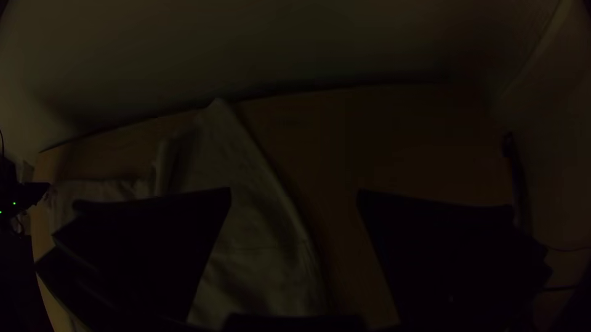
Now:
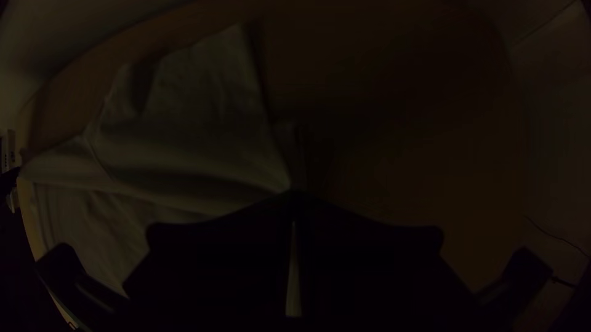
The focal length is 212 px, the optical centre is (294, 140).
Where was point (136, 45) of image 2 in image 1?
[179, 133]
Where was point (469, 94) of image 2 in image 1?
[450, 163]
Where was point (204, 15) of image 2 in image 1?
[237, 116]
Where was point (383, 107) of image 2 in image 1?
[377, 189]
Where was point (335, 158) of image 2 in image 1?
[342, 229]
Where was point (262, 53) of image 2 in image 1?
[286, 153]
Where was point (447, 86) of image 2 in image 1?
[430, 161]
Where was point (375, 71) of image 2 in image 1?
[370, 161]
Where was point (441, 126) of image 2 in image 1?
[425, 195]
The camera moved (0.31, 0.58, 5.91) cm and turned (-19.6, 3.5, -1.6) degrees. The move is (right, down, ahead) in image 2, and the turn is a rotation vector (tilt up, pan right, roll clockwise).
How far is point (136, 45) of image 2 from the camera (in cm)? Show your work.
In image 1: (179, 133)
Lens distortion: too large to triangulate
Depth by eye ≈ 15.8 cm
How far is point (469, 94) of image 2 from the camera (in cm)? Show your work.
In image 1: (450, 163)
Lens distortion: too large to triangulate
Depth by eye ≈ 14.9 cm
